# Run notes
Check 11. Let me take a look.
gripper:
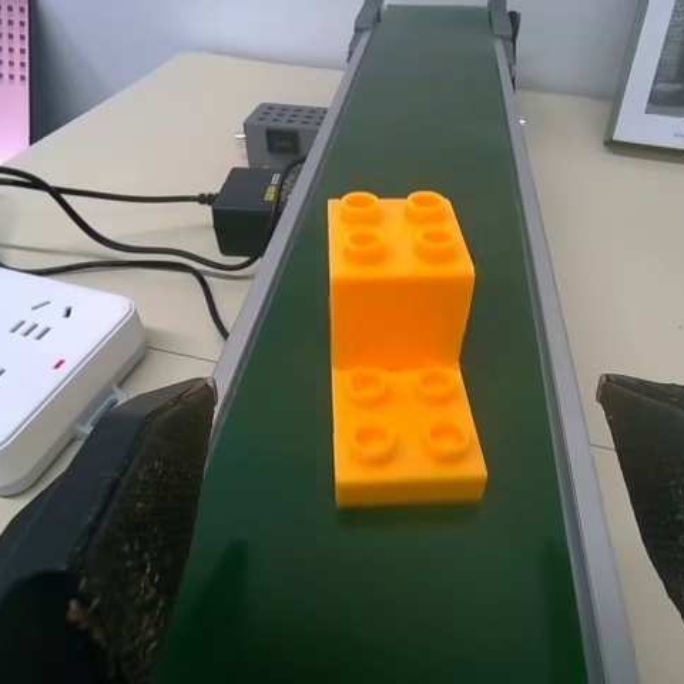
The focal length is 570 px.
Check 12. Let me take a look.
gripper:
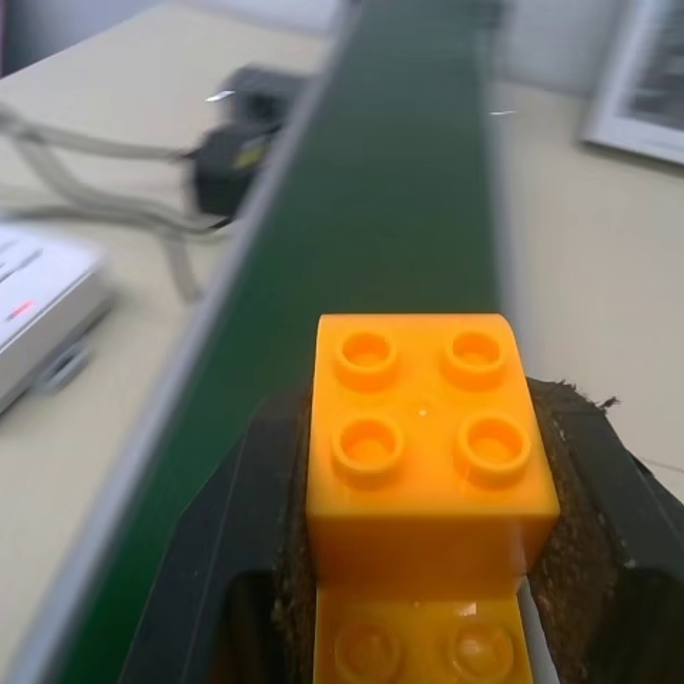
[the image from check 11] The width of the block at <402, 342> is 30 millimetres.
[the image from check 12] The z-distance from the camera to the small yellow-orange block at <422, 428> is 77 millimetres.
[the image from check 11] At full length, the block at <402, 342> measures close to 73 millimetres.
